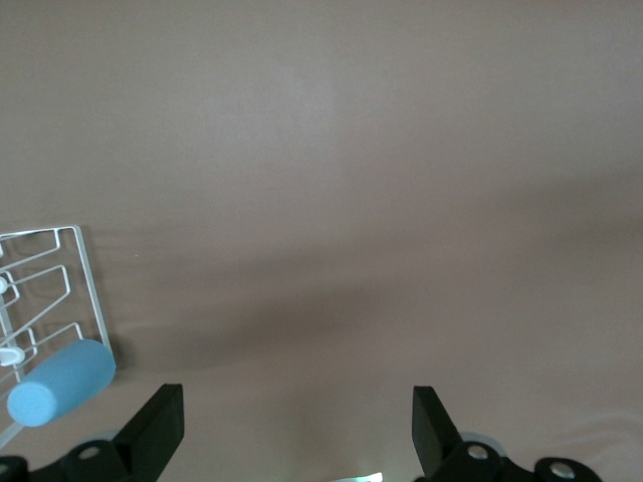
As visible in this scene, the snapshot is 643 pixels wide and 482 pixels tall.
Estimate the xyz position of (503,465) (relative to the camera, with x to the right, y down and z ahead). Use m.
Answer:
(0.047, 0.057, 0.101)

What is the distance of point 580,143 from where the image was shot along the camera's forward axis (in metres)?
0.597

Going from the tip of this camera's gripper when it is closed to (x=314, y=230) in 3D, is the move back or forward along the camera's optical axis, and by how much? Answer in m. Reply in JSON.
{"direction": "forward", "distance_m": 0.421}

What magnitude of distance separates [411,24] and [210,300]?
493mm

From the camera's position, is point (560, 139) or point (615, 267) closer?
point (560, 139)

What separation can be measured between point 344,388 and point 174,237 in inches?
14.24

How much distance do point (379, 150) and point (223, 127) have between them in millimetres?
224

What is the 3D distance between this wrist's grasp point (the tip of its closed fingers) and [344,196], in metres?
0.438

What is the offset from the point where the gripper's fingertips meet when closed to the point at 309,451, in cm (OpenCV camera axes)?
(-1.5, 29.0, 49.8)

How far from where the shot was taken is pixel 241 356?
2.019 feet

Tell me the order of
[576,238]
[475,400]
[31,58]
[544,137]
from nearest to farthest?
[31,58] → [544,137] → [576,238] → [475,400]

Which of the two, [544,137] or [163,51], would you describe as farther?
[544,137]

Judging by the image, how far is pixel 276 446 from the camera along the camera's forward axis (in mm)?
654

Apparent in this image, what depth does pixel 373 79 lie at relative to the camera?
1.800 ft

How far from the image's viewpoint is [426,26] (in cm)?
54.1

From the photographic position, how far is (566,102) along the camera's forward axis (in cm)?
58.2

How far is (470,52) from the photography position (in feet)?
1.817

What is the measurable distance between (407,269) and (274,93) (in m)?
0.327

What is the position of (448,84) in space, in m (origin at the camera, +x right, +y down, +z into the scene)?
(0.179, -0.232, 0.560)

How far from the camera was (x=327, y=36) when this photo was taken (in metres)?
0.531

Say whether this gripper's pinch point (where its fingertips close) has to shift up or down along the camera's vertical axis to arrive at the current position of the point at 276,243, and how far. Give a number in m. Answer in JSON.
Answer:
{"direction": "up", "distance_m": 0.065}

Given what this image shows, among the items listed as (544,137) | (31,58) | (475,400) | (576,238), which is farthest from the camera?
(475,400)

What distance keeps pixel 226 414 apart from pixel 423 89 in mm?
589

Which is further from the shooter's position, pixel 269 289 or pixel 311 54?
pixel 269 289

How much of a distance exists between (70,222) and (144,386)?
0.896ft

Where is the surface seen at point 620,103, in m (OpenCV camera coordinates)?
(0.452, -0.216, 0.590)

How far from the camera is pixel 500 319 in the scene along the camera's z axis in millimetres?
646
